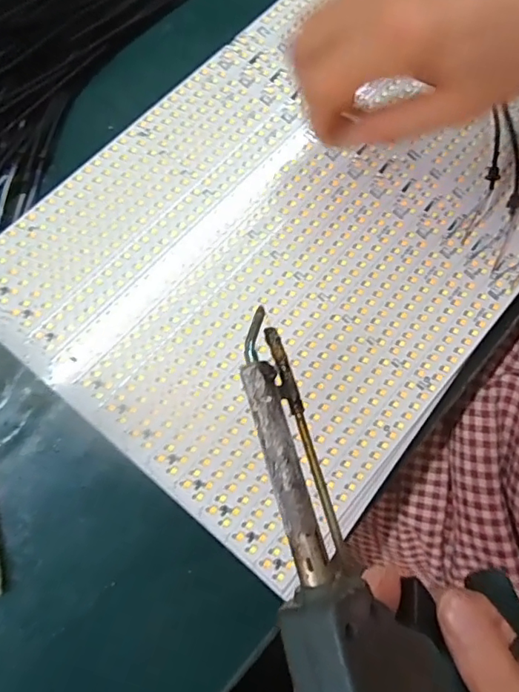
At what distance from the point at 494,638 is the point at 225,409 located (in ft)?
0.491

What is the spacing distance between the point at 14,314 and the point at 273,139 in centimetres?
17.7

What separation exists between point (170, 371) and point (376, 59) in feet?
0.582

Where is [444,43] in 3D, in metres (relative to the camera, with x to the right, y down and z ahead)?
(0.068, -0.111, 0.172)

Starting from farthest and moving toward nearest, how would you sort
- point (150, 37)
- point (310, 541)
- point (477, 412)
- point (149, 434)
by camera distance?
point (477, 412), point (150, 37), point (149, 434), point (310, 541)

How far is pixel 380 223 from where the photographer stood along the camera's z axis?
291 mm

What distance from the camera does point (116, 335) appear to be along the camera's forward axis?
27.4 centimetres

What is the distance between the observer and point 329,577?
19.0cm

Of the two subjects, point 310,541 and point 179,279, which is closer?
point 310,541

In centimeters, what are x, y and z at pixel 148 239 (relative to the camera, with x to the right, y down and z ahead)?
(-6.2, -6.1, 28.3)

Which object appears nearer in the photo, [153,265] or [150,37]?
[153,265]

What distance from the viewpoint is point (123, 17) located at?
1.058ft

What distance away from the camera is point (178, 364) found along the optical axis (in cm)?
27.4

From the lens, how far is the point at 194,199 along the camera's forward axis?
28.8 cm

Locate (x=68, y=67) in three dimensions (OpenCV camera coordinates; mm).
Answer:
(-124, -182, 315)

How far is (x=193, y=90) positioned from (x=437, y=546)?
0.383m

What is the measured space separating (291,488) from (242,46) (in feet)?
0.878

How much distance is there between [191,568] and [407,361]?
0.163 metres

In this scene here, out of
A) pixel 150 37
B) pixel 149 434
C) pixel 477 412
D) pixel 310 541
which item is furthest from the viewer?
pixel 477 412

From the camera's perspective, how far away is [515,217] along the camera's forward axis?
293mm

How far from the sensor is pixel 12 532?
0.290 m

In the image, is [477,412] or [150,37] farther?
[477,412]

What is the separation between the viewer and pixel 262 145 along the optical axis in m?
0.294
